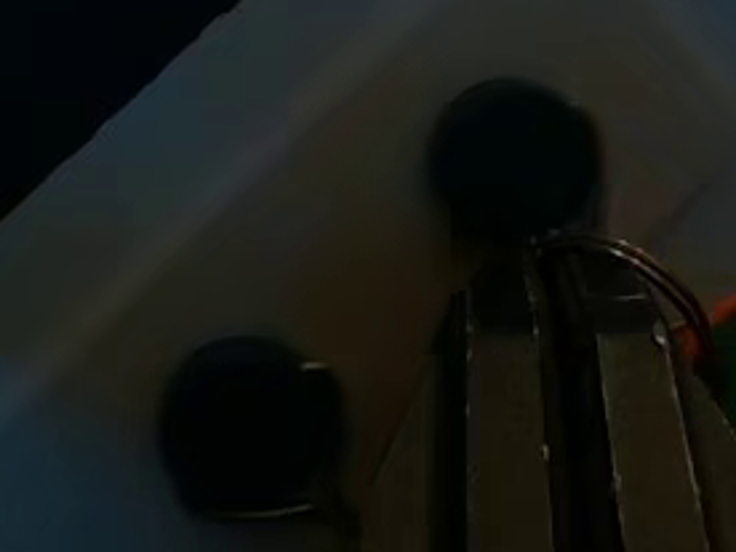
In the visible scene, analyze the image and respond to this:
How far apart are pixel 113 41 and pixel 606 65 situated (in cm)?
5.4

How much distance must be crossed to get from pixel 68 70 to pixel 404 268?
42 mm

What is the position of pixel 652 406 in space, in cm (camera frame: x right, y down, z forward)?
(2.1, 1.0, 8.0)

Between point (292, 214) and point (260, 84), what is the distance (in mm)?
14

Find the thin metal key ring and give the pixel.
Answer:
(633, 273)

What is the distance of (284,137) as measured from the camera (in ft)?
0.383

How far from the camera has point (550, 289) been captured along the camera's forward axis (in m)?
0.097

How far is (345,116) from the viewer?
0.383 feet

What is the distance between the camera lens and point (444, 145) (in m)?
0.115

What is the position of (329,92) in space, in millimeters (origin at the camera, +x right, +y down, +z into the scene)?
(-4, -20, 117)

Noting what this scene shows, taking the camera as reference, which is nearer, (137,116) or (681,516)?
(681,516)

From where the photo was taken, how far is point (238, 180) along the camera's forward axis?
0.117 metres

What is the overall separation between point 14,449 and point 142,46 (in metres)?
0.044

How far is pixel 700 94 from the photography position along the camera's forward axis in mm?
120

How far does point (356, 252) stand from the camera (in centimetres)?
11.8

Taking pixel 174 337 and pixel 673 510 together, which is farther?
pixel 174 337

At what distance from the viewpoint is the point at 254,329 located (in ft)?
0.385
